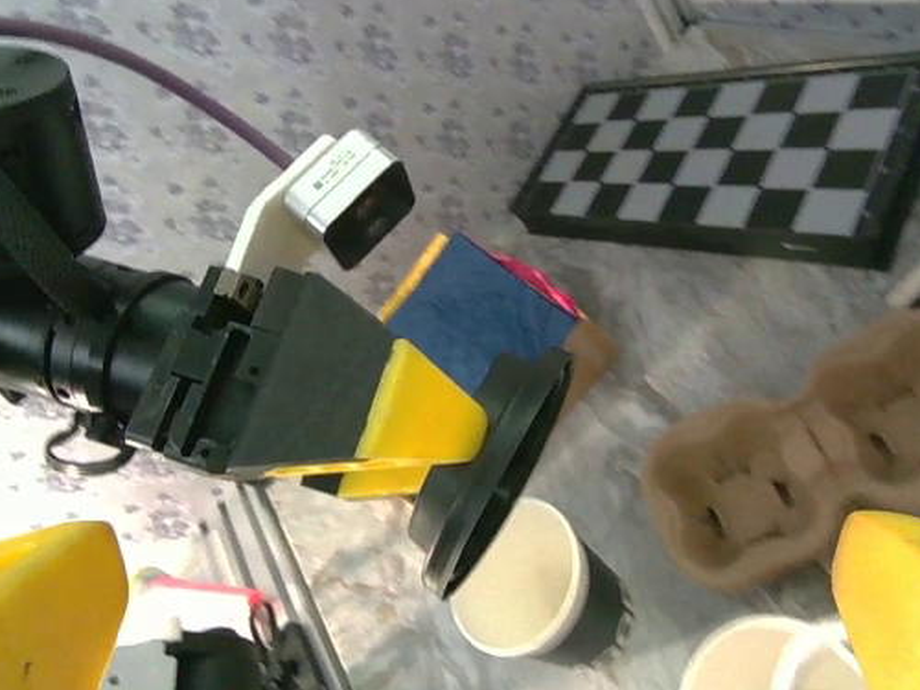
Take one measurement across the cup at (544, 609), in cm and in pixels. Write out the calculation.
True span ≈ 7.1 cm
Opposite edges: (511, 658), (587, 547)
Apparent span = √((587 - 511)² + (658 - 547)²) = 135 px
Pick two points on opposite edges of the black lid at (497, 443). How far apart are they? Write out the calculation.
True span ≈ 7.7 cm
Opposite edges: (423, 572), (552, 350)
Apparent span = √((552 - 423)² + (572 - 350)²) = 257 px
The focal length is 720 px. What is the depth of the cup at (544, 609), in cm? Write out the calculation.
Distance = focal length · true span / apparent span = 720 · 7.1 / 135 = 37.9 cm
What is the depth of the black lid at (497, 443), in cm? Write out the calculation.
Distance = focal length · true span / apparent span = 720 · 7.7 / 257 = 21.6 cm
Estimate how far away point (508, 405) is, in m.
0.212
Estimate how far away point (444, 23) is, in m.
0.735
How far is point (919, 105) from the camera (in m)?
0.525
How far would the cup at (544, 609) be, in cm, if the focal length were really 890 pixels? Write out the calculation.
Distance = focal length · true span / apparent span = 890 · 7.1 / 135 = 46.8 cm
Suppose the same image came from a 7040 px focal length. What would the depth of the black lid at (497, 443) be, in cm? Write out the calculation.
Distance = focal length · true span / apparent span = 7040 · 7.7 / 257 = 210.9 cm
